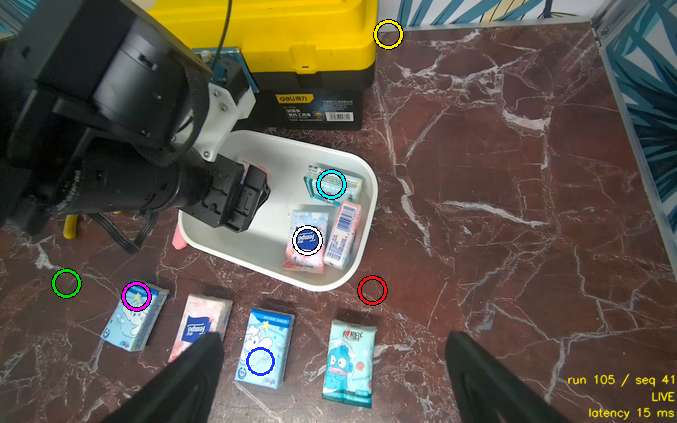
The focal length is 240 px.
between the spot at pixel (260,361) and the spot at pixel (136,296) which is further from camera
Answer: The spot at pixel (136,296).
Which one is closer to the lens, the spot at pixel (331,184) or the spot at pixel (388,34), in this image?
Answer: The spot at pixel (331,184).
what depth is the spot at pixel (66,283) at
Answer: 0.371 meters.
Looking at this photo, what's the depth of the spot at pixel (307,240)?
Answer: 0.310 meters.
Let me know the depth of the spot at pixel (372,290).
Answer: 0.314 meters.
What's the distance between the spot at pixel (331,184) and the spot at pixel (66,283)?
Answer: 0.443 meters.
